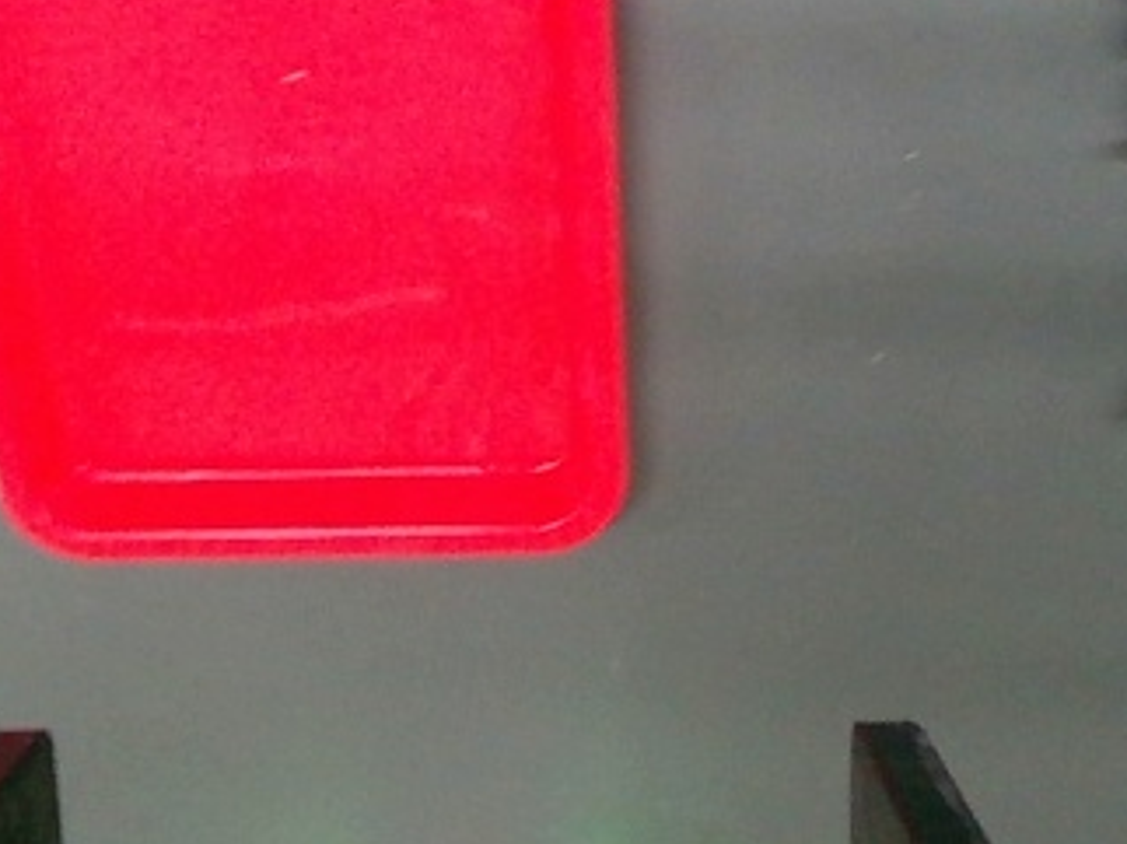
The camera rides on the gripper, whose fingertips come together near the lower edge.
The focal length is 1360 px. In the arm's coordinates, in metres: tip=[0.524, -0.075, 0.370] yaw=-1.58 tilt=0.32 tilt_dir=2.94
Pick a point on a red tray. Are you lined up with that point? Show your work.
Red tray: at (257, 117)
Where the gripper would land: (577, 89)
Gap right in the image ≈ -0.124 m
Gap up in the image ≈ -0.013 m
Image right, in the arm's axes = (cos(yaw), sin(yaw)) = (cos(-1.58), sin(-1.58)) = (-0.009, -1.000)
Image up, in the arm's axes = (-sin(yaw), cos(yaw)) = (1.000, -0.009)
Move = gap right × image right + gap up × image up = -0.124 × (-0.009, -1.000) + (-0.013) × (1.000, -0.009) = (-0.012, 0.124) m
Target = tip + move = (0.524, -0.075) + (-0.012, 0.124) = (0.512, 0.049) m
Distance to move = √((-0.012)² + 0.124²) = 0.125 m
Lined up (within 0.02 m)? 0.125 ≥ 0.02, so no
